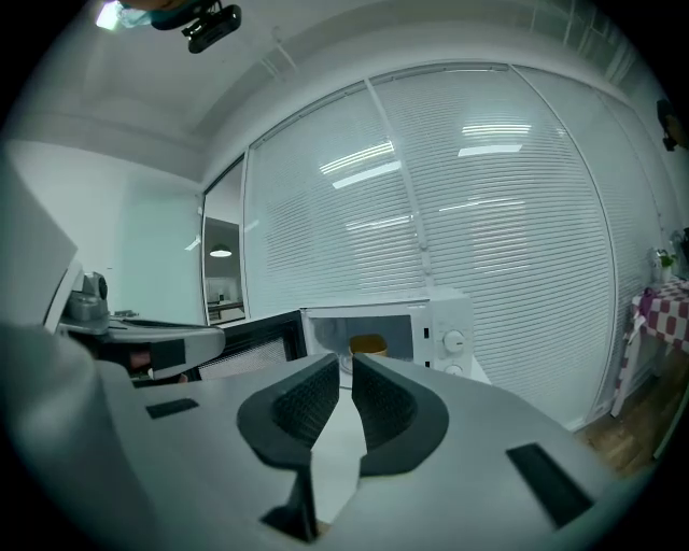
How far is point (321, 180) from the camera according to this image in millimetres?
827

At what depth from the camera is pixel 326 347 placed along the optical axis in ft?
1.84

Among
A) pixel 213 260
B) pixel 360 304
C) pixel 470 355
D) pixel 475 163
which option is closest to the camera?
pixel 470 355

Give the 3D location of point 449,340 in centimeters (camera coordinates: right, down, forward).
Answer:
(20.3, 12.7, 26.7)

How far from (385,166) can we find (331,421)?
96.6 cm

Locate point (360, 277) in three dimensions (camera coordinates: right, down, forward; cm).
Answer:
(7.3, 1.2, 72.9)

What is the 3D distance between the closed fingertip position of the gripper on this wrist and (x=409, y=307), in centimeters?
27.4

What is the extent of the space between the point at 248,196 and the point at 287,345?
1.24 m

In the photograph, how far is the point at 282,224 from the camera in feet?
3.07

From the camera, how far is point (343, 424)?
0.28 meters

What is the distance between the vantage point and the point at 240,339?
294 mm

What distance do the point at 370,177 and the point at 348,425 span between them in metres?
0.92

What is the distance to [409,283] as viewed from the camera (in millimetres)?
638

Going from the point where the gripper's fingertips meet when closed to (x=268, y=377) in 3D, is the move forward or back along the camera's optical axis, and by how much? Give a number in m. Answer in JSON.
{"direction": "back", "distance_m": 0.039}

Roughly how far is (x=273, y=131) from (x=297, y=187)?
0.74m

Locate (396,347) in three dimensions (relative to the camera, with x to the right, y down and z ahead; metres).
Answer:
(0.207, 0.285, 0.587)

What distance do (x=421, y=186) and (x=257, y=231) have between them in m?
1.03

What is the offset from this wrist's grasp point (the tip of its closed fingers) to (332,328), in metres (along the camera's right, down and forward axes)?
(-0.040, 0.163, 0.516)

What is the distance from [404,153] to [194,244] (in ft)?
7.06

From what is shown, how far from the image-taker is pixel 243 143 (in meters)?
1.16

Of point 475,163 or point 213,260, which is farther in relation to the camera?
point 213,260

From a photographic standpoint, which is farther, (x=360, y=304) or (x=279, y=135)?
(x=279, y=135)

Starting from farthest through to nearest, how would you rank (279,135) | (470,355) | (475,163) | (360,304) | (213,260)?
(213,260), (279,135), (475,163), (360,304), (470,355)

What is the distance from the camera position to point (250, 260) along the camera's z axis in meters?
1.05

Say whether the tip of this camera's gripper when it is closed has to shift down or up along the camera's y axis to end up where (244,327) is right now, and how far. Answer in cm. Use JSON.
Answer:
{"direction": "down", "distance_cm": 6.0}

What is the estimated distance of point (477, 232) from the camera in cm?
51.8

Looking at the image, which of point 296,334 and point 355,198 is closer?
point 296,334
